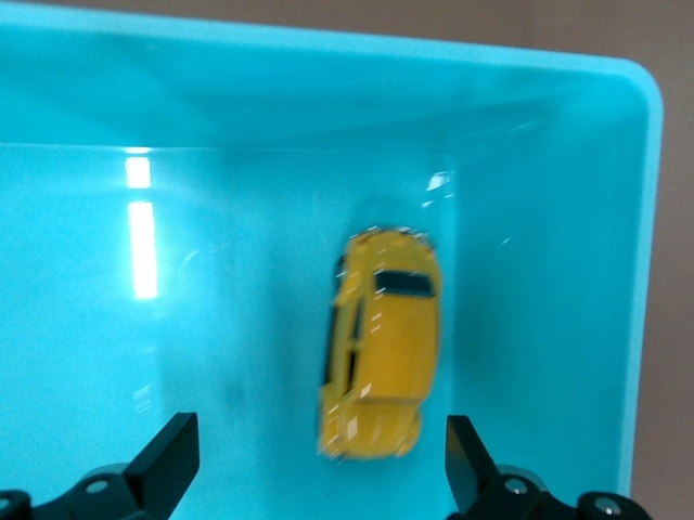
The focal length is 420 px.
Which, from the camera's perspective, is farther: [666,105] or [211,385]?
[666,105]

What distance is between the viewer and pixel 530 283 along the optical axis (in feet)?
0.519

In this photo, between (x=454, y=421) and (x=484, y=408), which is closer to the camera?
(x=454, y=421)

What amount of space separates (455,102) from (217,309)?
13.2 centimetres

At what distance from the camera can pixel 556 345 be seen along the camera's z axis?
5.82 inches

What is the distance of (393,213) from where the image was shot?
0.659 ft

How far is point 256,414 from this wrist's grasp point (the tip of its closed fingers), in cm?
5.1

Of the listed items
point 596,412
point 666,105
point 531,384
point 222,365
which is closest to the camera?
point 596,412

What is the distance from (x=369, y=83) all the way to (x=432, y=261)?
89mm

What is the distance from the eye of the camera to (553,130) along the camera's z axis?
14.0 centimetres

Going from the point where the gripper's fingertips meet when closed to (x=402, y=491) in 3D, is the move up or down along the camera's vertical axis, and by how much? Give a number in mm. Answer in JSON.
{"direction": "down", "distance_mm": 58}

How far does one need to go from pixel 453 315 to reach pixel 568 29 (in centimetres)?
16.0

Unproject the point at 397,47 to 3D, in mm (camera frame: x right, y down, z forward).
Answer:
(11, -49, 95)

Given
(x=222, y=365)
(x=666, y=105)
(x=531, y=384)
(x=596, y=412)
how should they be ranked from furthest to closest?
1. (x=666, y=105)
2. (x=222, y=365)
3. (x=531, y=384)
4. (x=596, y=412)

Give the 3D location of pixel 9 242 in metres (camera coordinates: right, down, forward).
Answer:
(-0.139, -0.009, 0.170)

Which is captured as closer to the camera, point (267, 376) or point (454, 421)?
point (454, 421)

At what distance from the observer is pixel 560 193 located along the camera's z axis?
0.460 feet

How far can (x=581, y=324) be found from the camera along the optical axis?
136 mm

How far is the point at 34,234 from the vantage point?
0.562 feet

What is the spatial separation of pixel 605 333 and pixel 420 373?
72 mm

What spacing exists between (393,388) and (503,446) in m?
0.058

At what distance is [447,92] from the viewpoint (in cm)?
12.1

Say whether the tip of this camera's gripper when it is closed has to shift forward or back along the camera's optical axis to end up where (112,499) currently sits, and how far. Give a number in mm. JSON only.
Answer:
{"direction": "back", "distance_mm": 65}

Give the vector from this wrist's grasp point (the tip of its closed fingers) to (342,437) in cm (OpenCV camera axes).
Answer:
(0.7, 1.1, 1.5)

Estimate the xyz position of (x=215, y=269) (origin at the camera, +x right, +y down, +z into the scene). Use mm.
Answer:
(-61, 2, 188)

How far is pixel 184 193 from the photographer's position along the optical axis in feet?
0.592

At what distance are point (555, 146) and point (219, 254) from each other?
14.0 centimetres
